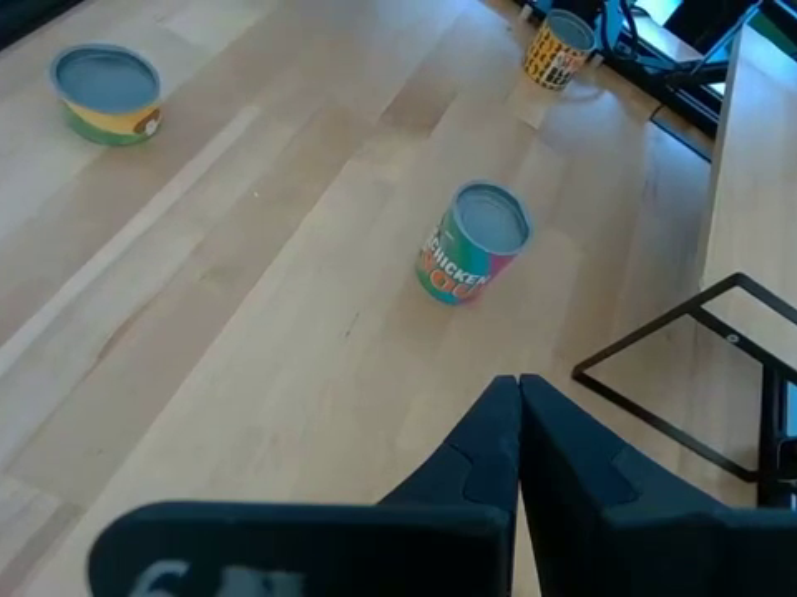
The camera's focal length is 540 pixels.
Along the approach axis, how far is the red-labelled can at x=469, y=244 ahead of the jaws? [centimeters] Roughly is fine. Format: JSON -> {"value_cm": 28}
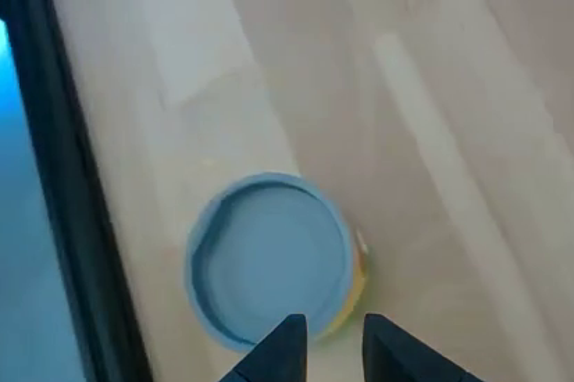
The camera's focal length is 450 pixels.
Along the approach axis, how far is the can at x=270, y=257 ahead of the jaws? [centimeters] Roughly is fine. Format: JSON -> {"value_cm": 6}
